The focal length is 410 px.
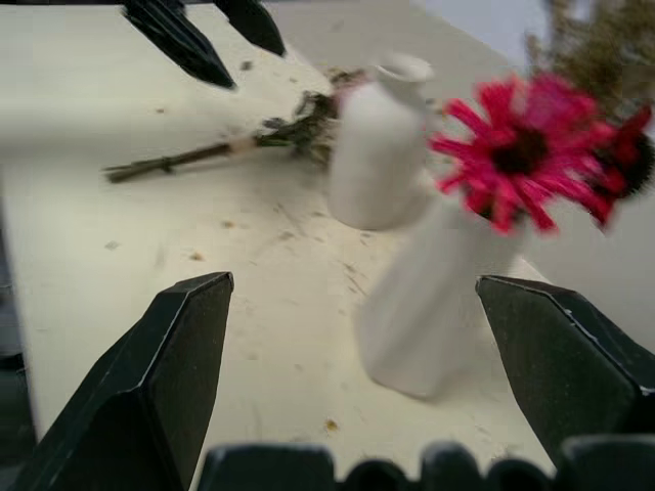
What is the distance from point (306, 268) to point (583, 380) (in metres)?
0.271

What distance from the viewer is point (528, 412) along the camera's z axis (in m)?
0.081

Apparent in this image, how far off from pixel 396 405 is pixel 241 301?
131 millimetres

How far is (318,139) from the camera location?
0.417 m

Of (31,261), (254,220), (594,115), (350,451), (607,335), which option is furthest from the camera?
(254,220)

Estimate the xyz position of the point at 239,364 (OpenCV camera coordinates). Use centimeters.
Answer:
(-5.4, 7.9, 26.5)

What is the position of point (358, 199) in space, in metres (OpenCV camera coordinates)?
(0.031, -0.039, 0.351)

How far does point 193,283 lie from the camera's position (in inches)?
3.47

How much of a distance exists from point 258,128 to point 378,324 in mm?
287

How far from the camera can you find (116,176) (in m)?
0.367

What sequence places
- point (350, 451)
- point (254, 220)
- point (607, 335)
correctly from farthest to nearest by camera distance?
point (254, 220) > point (350, 451) > point (607, 335)

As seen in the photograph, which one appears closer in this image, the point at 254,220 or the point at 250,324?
the point at 250,324

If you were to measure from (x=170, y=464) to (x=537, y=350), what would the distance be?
70 millimetres

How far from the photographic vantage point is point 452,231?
7.90 inches

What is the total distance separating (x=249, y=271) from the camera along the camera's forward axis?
32.0 centimetres

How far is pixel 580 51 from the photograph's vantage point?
15.4cm

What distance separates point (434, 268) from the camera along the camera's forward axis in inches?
8.50

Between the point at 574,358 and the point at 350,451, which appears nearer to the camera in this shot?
the point at 574,358

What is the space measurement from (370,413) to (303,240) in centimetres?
15.5

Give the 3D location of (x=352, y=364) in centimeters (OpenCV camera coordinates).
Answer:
(2.1, 8.3, 27.9)

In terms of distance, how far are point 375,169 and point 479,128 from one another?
0.555 feet

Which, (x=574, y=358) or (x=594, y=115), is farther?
(x=594, y=115)

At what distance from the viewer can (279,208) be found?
1.236 ft
